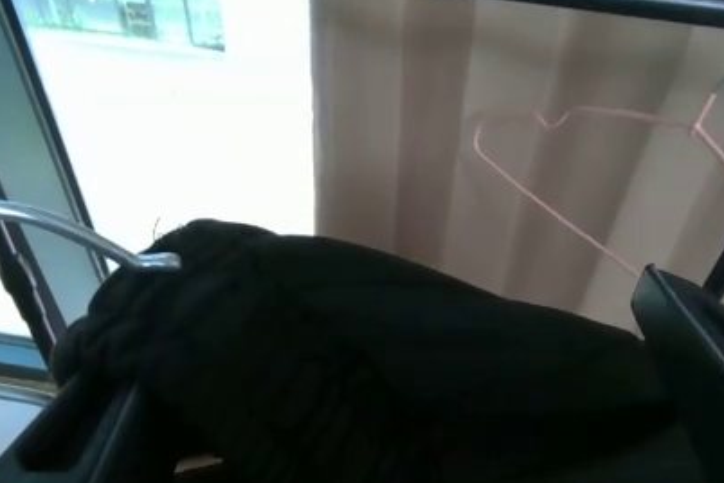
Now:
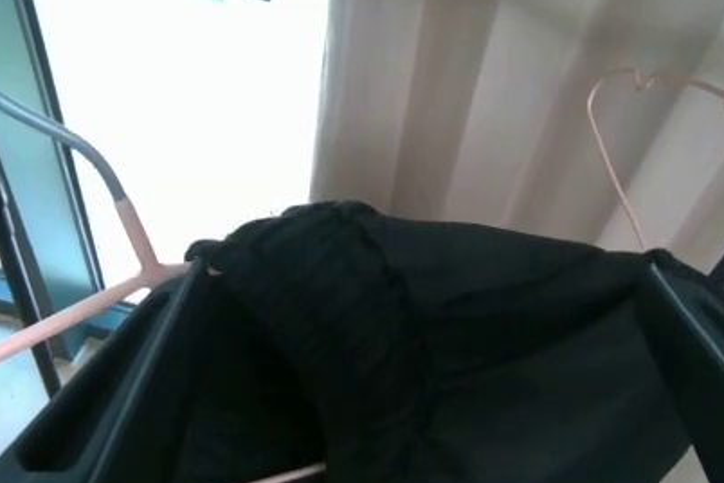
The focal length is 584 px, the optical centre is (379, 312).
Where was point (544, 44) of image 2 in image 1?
[521, 79]
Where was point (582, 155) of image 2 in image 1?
[573, 177]
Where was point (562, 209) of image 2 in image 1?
[561, 230]
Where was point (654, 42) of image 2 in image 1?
[626, 65]
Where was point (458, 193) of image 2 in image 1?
[458, 227]
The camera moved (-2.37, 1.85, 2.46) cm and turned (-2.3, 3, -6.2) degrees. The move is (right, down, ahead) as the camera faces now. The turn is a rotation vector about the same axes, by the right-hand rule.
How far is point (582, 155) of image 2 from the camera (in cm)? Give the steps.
In image 1: (573, 177)
Lens distortion: small
With the camera's turn undone = (573, 177) rotated by (2.3, -3, 6.2) degrees = (556, 175)
Shift in x = 556 - 582 = -26 px
Pixels from centre = 556 - 379 = 177 px
Depth = (focal length × move right - pixels from centre × move ahead) / shift = (584 × (-2.37) - 177 × 2.46) / (-26) = (-1384.08 - 435.42) / (-26) = -1819.5 / (-26) = 70.0 cm
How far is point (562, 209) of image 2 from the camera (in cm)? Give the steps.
In image 1: (561, 230)
Lens distortion: small
With the camera's turn undone = (561, 230) rotated by (2.3, -3, 6.2) degrees = (538, 226)
Shift in x = 538 - 562 = -24 px
Pixels from centre = 538 - 379 = 159 px
Depth = (focal length × move right - pixels from centre × move ahead) / shift = (584 × (-2.37) - 159 × 2.46) / (-24) = (-1384.08 - 391.14) / (-24) = -1775.22 / (-24) = 74.0 cm
